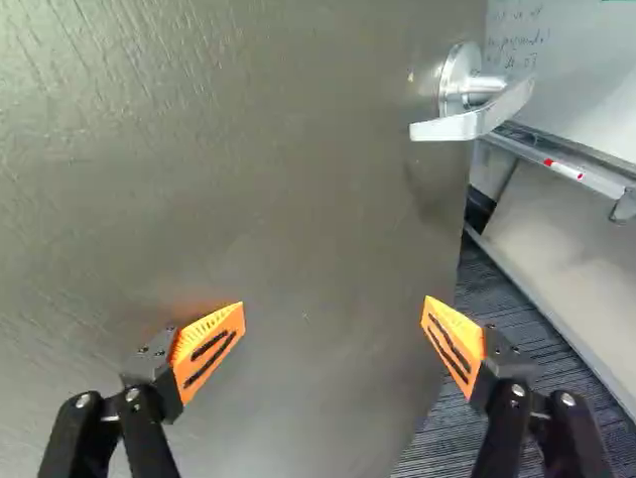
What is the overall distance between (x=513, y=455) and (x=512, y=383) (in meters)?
0.04

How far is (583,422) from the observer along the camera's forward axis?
82 millimetres

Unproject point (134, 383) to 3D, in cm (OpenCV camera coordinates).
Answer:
(-7.9, 6.2, 10.3)

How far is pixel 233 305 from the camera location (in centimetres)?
15.9

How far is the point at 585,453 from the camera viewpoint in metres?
0.07

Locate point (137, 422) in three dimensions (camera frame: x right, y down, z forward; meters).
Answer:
(-0.070, 0.071, 0.091)

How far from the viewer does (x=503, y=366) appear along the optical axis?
0.11 meters

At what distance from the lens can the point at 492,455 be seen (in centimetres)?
7.5

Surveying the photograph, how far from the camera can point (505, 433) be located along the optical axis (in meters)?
0.08

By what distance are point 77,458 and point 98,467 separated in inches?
0.47

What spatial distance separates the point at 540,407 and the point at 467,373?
0.102 ft

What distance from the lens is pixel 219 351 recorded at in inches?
6.10

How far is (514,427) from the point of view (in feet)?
0.27

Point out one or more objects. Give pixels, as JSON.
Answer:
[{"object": "door", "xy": [249, 200]}]

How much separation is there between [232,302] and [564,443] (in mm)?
172
